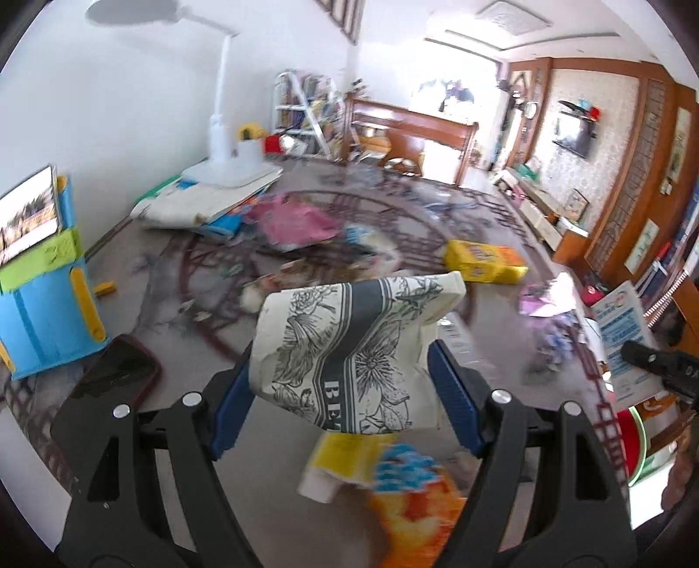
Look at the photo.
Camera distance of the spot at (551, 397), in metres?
Close to 0.228 m.

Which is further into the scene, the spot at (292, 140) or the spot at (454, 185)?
The spot at (292, 140) is the farther one.

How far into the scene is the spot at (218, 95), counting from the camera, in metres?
Depth: 0.453 m.

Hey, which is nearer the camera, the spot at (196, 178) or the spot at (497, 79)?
The spot at (196, 178) is nearer the lens.

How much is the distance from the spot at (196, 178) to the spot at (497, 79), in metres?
Roughly 5.598 m.

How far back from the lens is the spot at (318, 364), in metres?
Close to 0.095 m.

